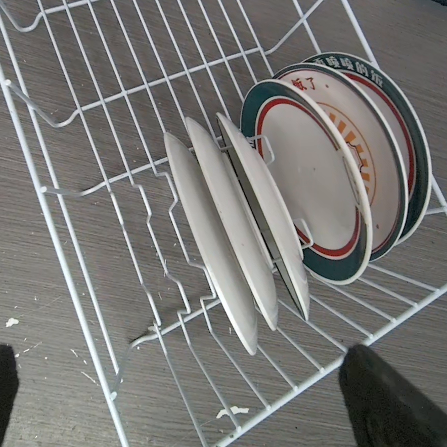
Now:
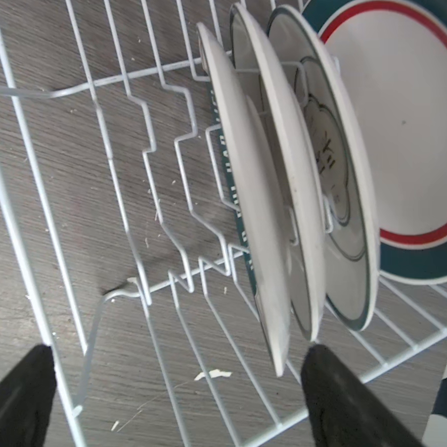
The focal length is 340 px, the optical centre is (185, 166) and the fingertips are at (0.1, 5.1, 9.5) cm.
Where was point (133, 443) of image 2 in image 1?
out of view
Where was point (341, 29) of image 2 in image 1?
[267, 117]
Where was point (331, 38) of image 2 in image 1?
[264, 123]
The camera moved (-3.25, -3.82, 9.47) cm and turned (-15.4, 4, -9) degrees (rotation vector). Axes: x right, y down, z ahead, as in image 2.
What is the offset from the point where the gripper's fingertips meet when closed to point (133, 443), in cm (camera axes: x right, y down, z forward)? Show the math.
Match in image 1: out of view, so can't triangulate
Estimated depth ≈ 28.7 cm
Right of the camera ≈ -4.4 cm
Down from the camera ≈ 21.8 cm
Offset = (right, down, depth) - fingertips = (-4.4, 21.8, 28.7) - (0.1, 5.1, 9.5) = (-4.5, 16.7, 19.2) cm
Would closing now pinch that exact spot? no
